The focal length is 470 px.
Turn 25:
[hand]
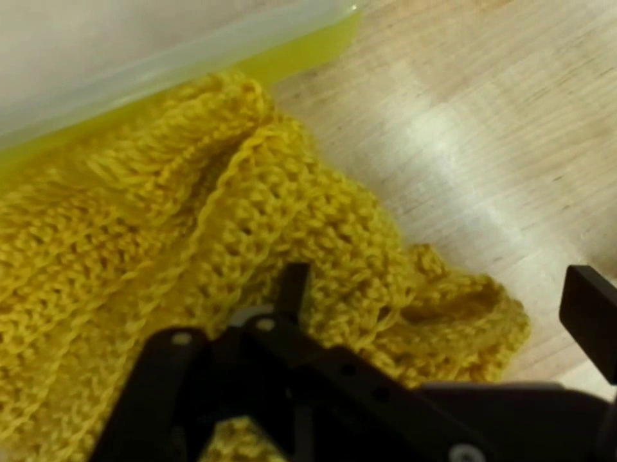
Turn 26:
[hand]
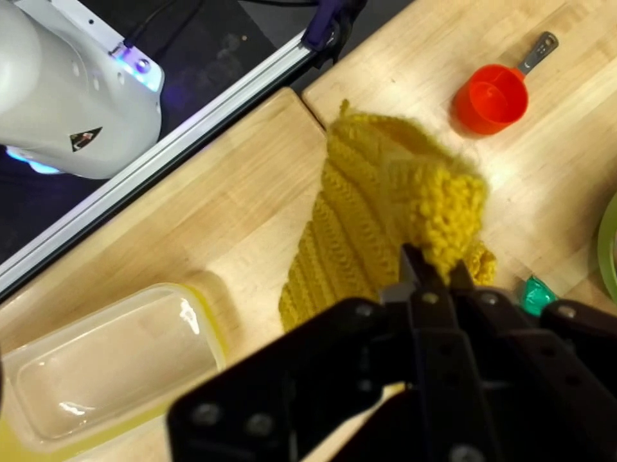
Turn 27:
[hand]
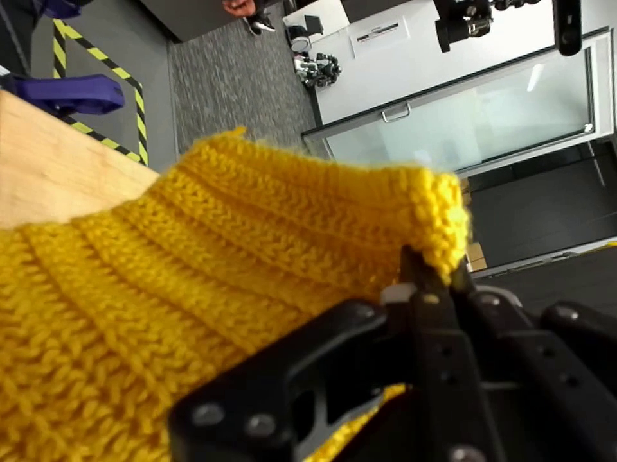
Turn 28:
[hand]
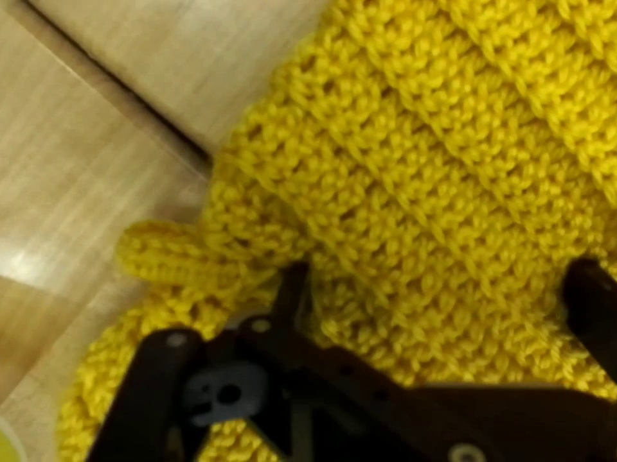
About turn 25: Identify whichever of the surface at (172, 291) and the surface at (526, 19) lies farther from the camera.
Between the surface at (172, 291) and the surface at (526, 19), the greater distance from the camera belongs to the surface at (526, 19).
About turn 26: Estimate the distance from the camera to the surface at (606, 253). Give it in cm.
The picture puts the surface at (606, 253) at a depth of 41.5 cm.
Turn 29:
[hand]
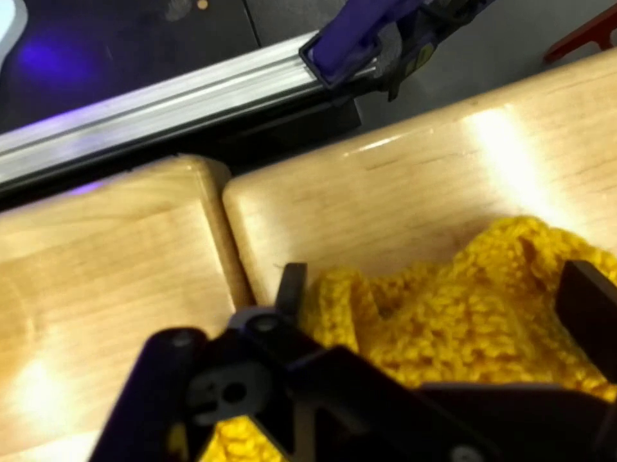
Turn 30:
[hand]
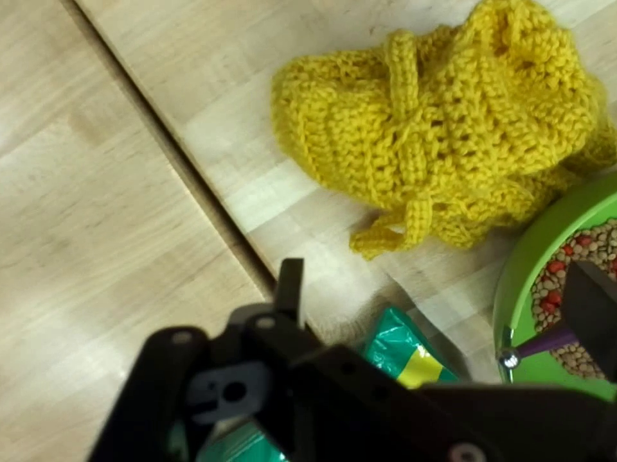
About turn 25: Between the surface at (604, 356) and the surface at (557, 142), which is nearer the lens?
Looking at the surface at (557, 142) and the surface at (604, 356), what sits nearer the lens is the surface at (604, 356).
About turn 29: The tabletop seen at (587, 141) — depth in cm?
Seen from the camera, the tabletop seen at (587, 141) lies at a depth of 17.1 cm.
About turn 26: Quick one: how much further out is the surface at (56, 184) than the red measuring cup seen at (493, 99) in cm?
The distance from the camera to the surface at (56, 184) minus the distance to the red measuring cup seen at (493, 99) comes out to 10.2 cm.
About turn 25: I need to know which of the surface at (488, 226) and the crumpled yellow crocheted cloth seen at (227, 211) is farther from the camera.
Between the crumpled yellow crocheted cloth seen at (227, 211) and the surface at (488, 226), the one that lies farther from the camera is the surface at (488, 226).
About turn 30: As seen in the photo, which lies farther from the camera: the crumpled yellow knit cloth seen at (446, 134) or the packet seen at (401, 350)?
Comparing how far the crumpled yellow knit cloth seen at (446, 134) and the packet seen at (401, 350) are from the camera, the farther is the packet.
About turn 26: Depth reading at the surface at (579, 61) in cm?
The surface at (579, 61) lies at roughly 46.9 cm from the camera.
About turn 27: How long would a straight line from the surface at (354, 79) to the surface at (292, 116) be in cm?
The 3D distance between the surface at (354, 79) and the surface at (292, 116) comes to 98.4 cm.
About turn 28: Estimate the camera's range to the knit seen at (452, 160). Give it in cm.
The picture puts the knit seen at (452, 160) at a depth of 14.1 cm.
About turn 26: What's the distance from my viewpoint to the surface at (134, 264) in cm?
Along the camera's viewing axis, the surface at (134, 264) is 49.4 cm out.
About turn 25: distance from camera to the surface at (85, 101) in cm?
The distance from the camera to the surface at (85, 101) comes out to 16.0 cm.
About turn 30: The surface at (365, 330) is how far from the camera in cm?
Looking through the camera, the surface at (365, 330) is about 33.0 cm away.
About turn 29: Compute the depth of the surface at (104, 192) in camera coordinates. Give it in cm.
The camera sees the surface at (104, 192) at a depth of 19.9 cm.
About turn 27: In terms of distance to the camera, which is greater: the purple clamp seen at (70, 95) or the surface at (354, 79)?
Between the purple clamp seen at (70, 95) and the surface at (354, 79), the more distant from the lens is the surface at (354, 79).
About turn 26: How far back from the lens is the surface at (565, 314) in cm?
The surface at (565, 314) appears at a camera distance of 11.3 cm.
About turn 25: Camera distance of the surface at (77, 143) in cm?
The surface at (77, 143) appears at a camera distance of 16.8 cm.
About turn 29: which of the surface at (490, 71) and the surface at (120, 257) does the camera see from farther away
Of the surface at (490, 71) and the surface at (120, 257), the more remote from the camera is the surface at (490, 71).
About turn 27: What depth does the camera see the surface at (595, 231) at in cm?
The depth of the surface at (595, 231) is 434.1 cm.
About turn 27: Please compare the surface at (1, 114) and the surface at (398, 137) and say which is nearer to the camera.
Between the surface at (1, 114) and the surface at (398, 137), the lens is nearest to the surface at (1, 114).
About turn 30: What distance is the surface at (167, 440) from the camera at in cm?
The picture puts the surface at (167, 440) at a depth of 8.2 cm.
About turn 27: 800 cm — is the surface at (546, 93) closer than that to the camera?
Yes
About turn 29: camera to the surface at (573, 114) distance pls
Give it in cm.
The camera depth at the surface at (573, 114) is 17.1 cm.
